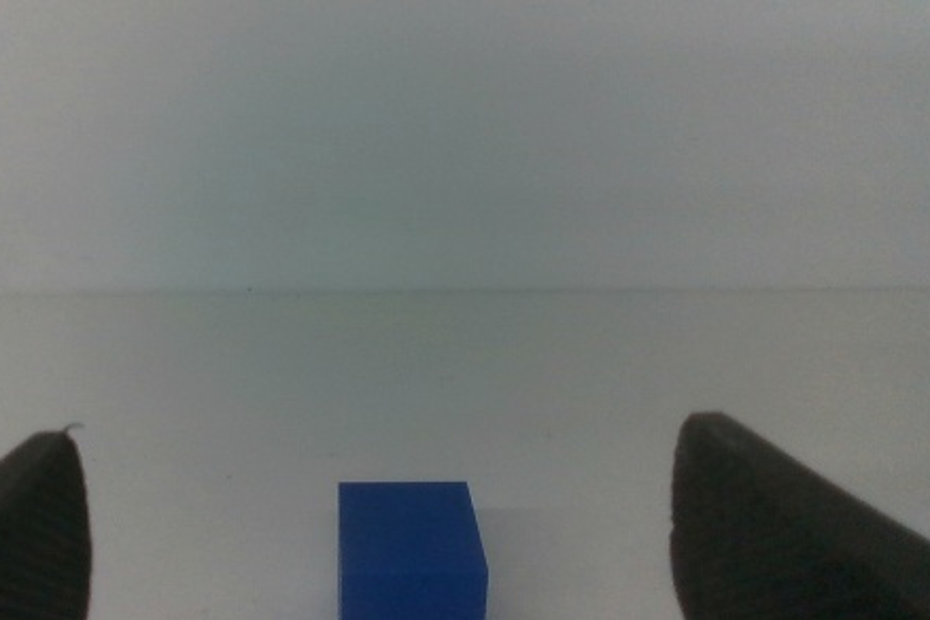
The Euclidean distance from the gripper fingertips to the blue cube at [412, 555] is 227 mm.
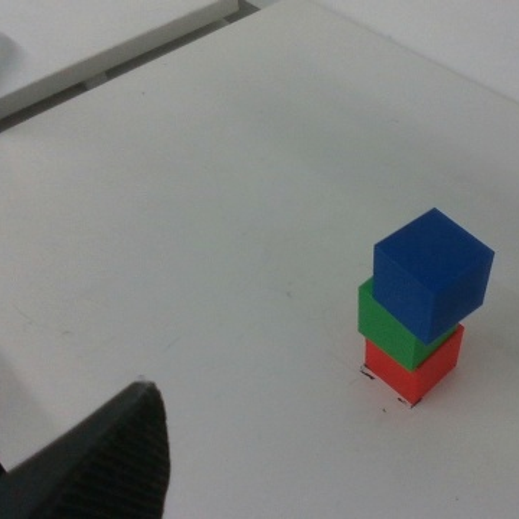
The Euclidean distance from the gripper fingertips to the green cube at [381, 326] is 318 mm.
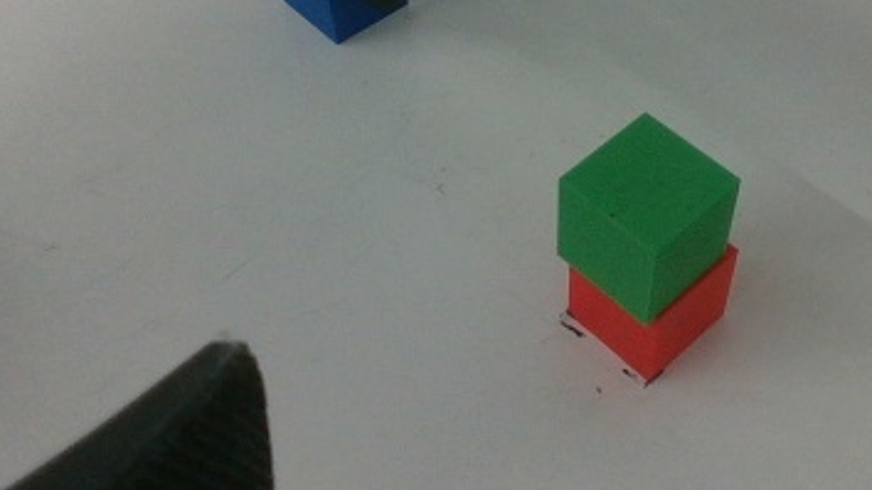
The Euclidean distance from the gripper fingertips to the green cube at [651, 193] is 301 mm.
